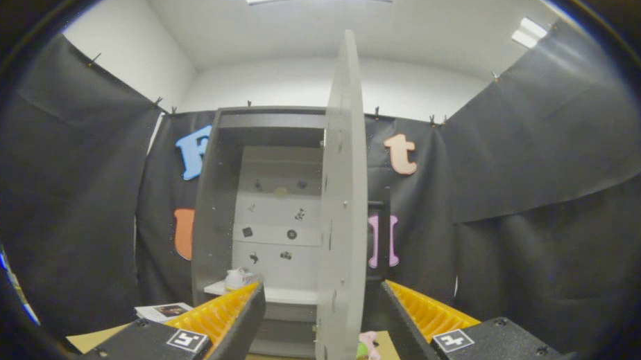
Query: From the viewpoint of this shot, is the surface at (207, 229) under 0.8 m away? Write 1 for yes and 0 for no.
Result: 1
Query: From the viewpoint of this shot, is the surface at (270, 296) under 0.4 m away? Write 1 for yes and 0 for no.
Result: 0
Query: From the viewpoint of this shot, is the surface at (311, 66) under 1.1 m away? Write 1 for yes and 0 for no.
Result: 0
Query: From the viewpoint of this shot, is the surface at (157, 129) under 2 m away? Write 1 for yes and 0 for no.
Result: 1
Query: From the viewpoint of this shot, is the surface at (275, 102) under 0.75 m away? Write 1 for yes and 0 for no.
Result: 0
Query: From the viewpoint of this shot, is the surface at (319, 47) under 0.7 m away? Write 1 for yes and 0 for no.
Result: 0
